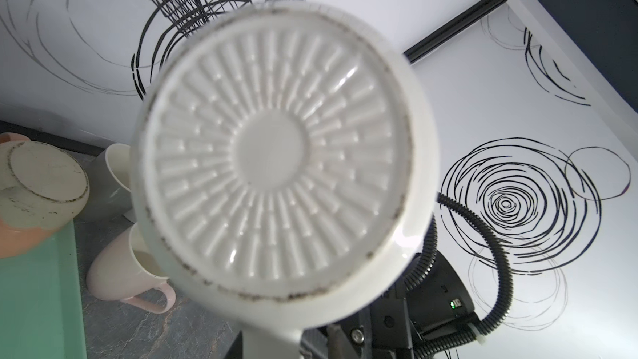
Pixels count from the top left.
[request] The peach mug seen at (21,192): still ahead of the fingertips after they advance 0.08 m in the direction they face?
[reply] yes
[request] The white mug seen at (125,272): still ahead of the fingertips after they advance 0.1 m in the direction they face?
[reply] yes
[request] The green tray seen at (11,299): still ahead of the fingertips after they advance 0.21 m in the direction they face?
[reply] no
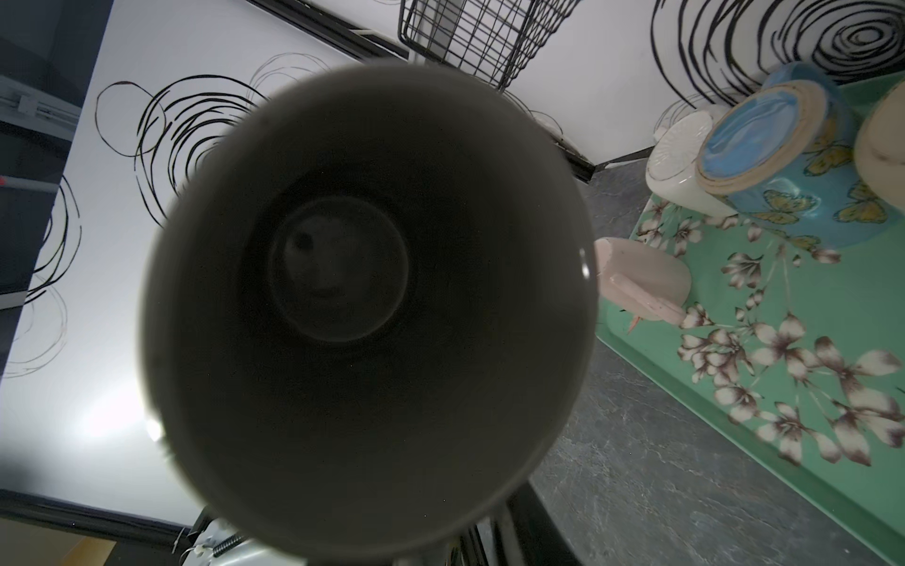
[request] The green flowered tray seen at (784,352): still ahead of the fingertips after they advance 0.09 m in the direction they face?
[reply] yes
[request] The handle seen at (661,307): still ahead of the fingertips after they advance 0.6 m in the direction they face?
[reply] no
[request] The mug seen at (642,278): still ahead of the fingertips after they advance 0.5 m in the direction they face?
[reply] no
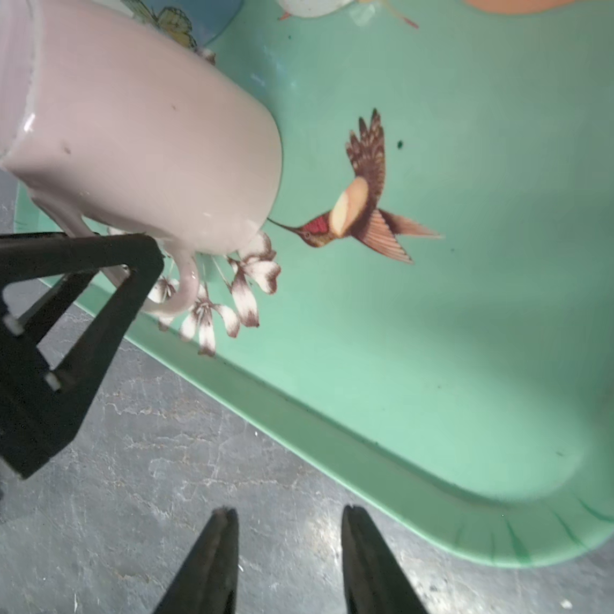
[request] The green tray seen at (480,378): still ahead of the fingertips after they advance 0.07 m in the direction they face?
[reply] no
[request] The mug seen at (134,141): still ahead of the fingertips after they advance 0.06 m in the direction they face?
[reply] yes
